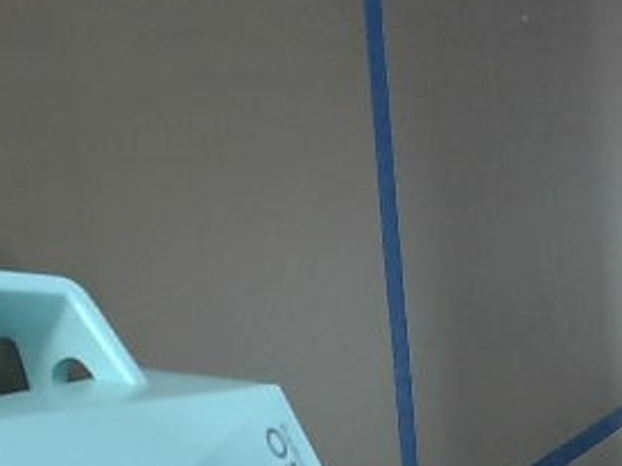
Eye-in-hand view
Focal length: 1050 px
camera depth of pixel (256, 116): 28.0 centimetres
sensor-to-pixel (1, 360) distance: 20.2 centimetres
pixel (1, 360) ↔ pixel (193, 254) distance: 6.6 centimetres
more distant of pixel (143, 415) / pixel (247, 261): Pixel (247, 261)
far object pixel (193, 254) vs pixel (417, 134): Pixel (417, 134)
